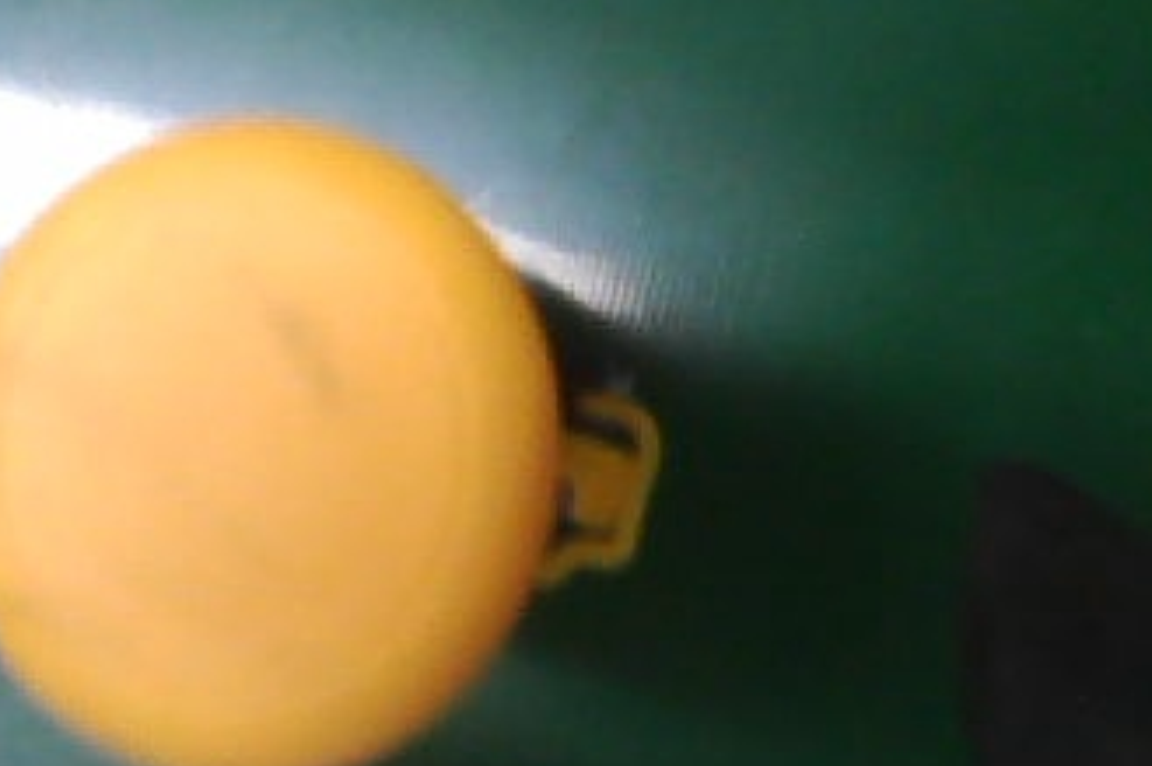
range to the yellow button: 10.7 cm
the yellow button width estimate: 4.0 cm
